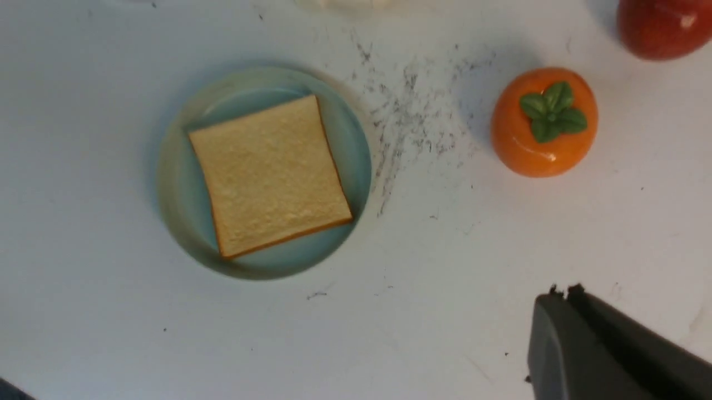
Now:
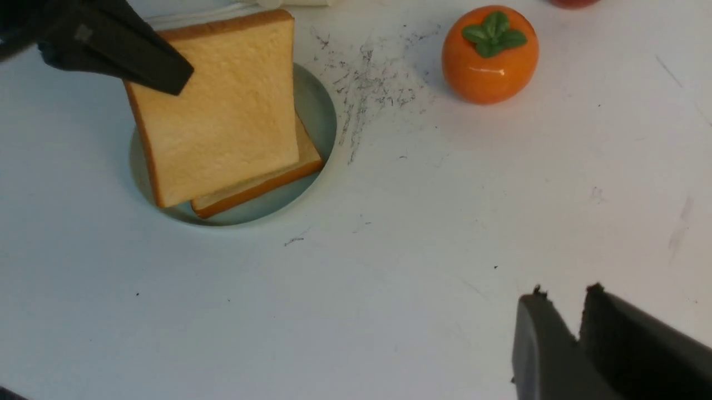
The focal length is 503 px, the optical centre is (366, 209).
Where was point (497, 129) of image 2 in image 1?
[535, 198]
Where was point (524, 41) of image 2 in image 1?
[583, 126]
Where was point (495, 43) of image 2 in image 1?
[553, 120]
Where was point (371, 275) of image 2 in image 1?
[388, 342]
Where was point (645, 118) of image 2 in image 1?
[688, 209]
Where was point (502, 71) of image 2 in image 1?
[552, 156]
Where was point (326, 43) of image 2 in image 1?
[367, 56]
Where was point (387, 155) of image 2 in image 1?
[419, 211]
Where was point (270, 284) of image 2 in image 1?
[290, 337]
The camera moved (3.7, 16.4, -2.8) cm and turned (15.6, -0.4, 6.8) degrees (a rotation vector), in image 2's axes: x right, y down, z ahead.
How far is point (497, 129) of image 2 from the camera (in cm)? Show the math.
In image 1: (535, 198)
Lens distortion: small
With the camera's turn undone = (535, 198) rotated by (-15.6, 0.4, -6.8) degrees = (549, 316)
Parallax in y = 316 - 129 = 187 px
Pixels from centre = 316 - 209 = 107 px
Depth = (focal length · move down - pixels from centre · move ahead) / parallax = (503 · 16.4 - 107 · (-2.8)) / 187 = (8249.2 - (-299.6)) / 187 = 8548.8 / 187 = 45.7 cm
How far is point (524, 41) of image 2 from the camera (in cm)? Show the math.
In image 1: (583, 126)
Lens distortion: small
With the camera's turn undone = (583, 126) rotated by (-15.6, 0.4, -6.8) degrees = (581, 238)
Parallax in y = 238 - 41 = 197 px
Pixels from centre = 238 - 209 = 29 px
Depth = (focal length · move down - pixels from centre · move ahead) / parallax = (503 · 16.4 - 29 · (-2.8)) / 197 = (8249.2 - (-81.2)) / 197 = 8330.4 / 197 = 42.3 cm
